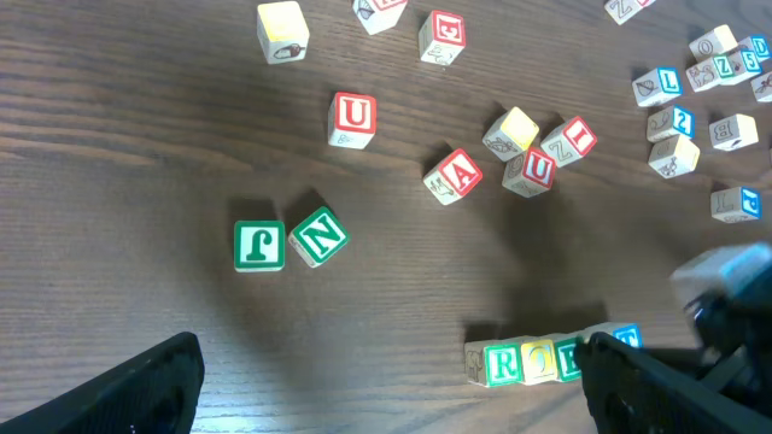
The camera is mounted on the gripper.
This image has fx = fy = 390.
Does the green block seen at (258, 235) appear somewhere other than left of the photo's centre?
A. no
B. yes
A.
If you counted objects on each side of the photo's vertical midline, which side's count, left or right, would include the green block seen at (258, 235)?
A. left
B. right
A.
